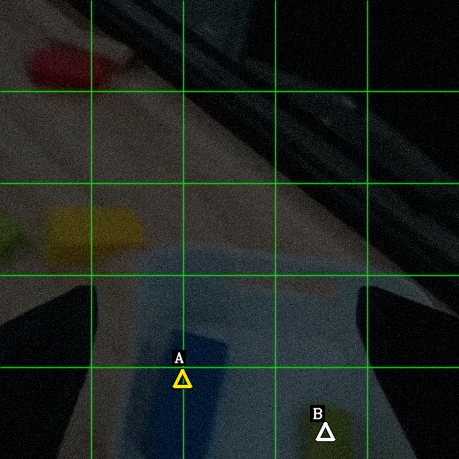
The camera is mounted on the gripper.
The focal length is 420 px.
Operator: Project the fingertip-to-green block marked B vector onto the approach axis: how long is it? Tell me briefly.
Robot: 7.0cm.
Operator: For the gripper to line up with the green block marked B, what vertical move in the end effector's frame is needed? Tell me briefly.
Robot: Should be 11.9cm down.
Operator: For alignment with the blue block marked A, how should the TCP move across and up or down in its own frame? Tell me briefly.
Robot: Shift 1.5cm to the left and 8.6cm down.
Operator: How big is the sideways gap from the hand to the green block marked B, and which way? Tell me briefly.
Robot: 6.0cm to the right or so.
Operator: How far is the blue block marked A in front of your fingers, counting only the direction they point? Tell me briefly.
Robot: Still 7.2cm.
